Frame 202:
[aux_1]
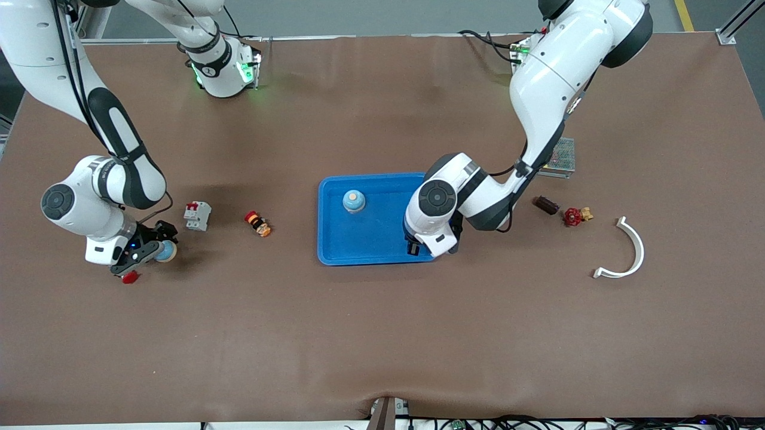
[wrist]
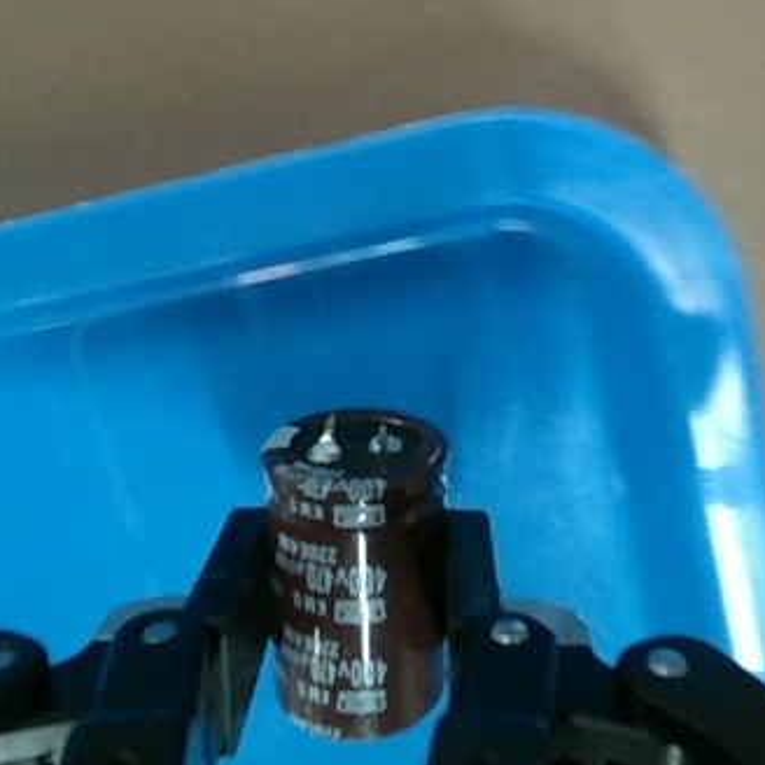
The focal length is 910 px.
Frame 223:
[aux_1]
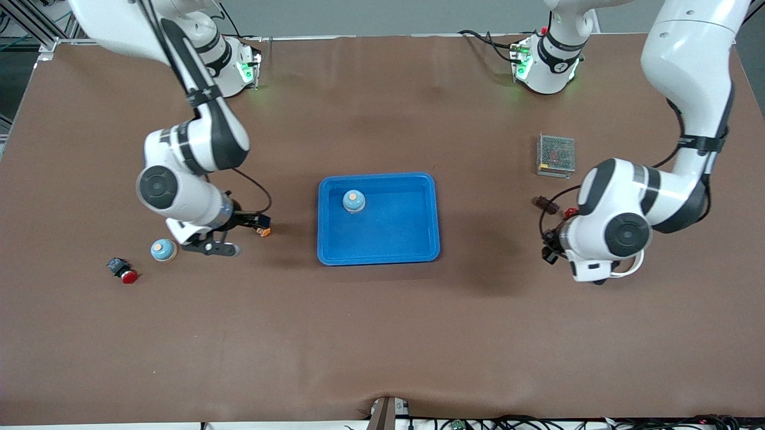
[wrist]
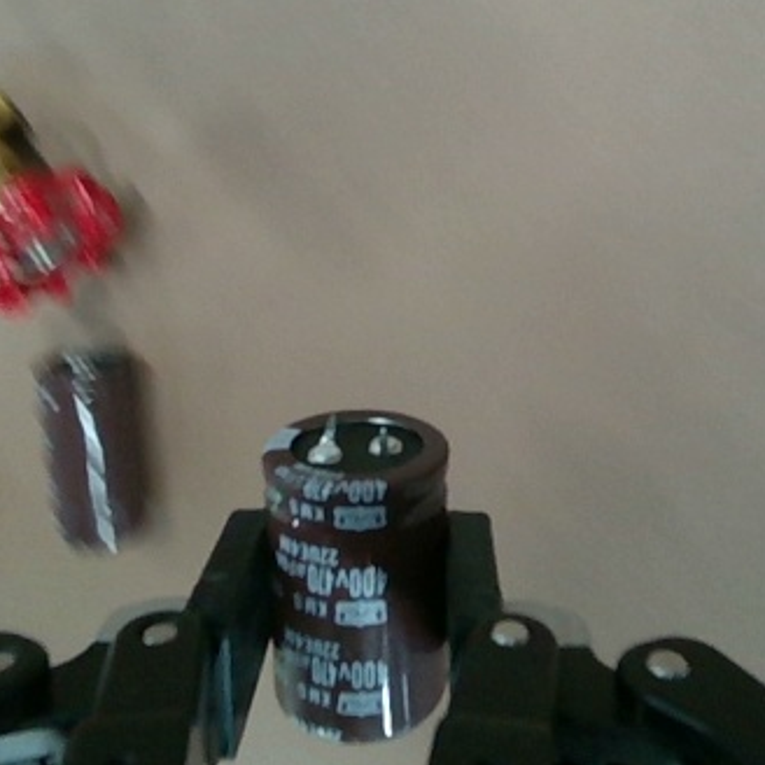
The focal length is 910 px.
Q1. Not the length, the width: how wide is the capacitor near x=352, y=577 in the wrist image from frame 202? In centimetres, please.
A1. I'd say 2.7 centimeters.

